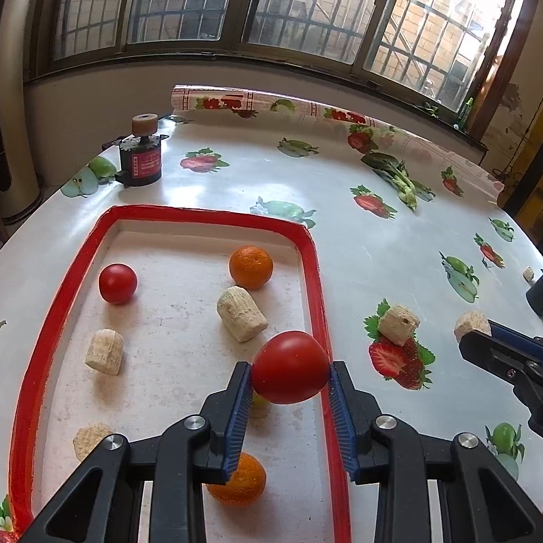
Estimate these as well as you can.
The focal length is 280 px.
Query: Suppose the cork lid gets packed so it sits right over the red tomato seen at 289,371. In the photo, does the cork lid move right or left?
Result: Right
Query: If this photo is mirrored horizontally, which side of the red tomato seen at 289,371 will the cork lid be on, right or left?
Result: Right
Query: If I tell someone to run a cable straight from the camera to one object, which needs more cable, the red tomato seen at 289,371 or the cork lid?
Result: The cork lid
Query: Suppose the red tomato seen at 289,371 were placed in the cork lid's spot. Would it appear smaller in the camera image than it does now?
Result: Yes
